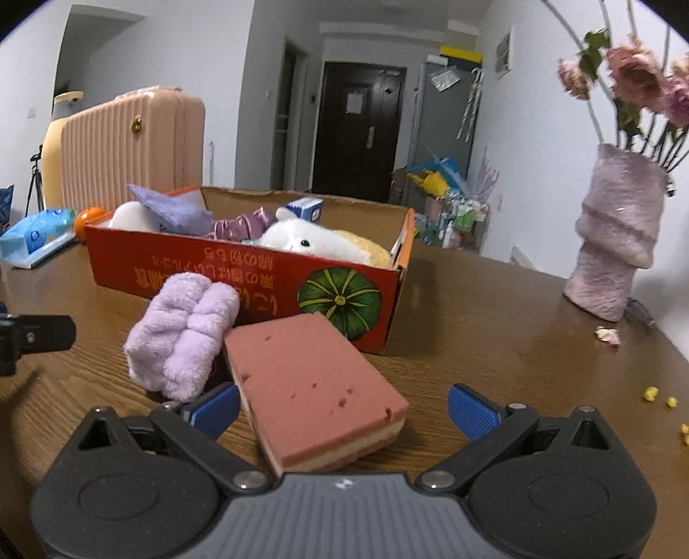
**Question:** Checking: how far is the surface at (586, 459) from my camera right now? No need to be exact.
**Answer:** Approximately 5 centimetres.

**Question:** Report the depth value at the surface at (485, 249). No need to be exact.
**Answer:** The surface at (485, 249) sits about 176 centimetres away.

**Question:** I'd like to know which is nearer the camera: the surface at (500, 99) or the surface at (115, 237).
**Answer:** The surface at (115, 237) is nearer.

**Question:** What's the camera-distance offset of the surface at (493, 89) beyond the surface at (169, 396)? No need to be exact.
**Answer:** The surface at (493, 89) is 158 centimetres farther back.

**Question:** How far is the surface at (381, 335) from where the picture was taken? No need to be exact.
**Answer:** Somewhere near 23 centimetres.

